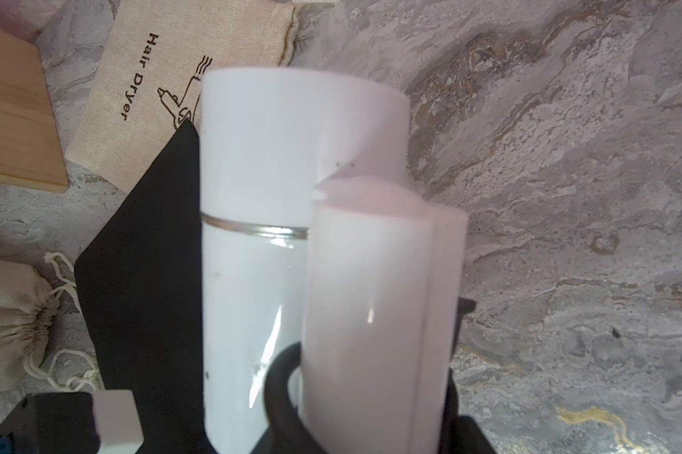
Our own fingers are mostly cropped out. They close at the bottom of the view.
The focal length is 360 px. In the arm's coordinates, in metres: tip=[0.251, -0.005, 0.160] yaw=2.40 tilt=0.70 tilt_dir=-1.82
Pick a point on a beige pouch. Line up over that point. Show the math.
Beige pouch: pixel (188, 27)
Where the gripper would land: (453, 351)
Offset right in the picture ≈ -0.251 m
Offset up in the picture ≈ 0.275 m
Picture right, in the arm's axes = (cos(yaw), sin(yaw)) = (cos(2.40), sin(2.40)) = (-0.737, 0.675)
Picture up, in the arm's axes = (-sin(yaw), cos(yaw)) = (-0.675, -0.737)
Move = offset right * picture right + offset up * picture up = -0.251 * (-0.737, 0.675) + 0.275 * (-0.675, -0.737) = (-0.001, -0.372) m
New position = tip + move = (0.251, -0.005) + (-0.001, -0.372) = (0.250, -0.377) m
Length of the move = sqrt((-0.001)^2 + (-0.372)^2) = 0.372 m
Lined up already (within 0.02 m)? 0.372 >= 0.02, so no
